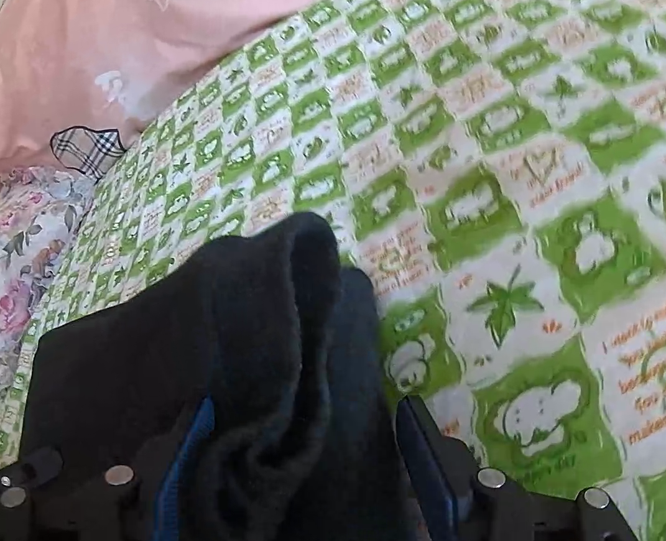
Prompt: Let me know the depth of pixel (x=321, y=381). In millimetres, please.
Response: 113mm

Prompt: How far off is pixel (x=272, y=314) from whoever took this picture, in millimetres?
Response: 121mm

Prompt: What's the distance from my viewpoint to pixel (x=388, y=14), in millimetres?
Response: 303mm

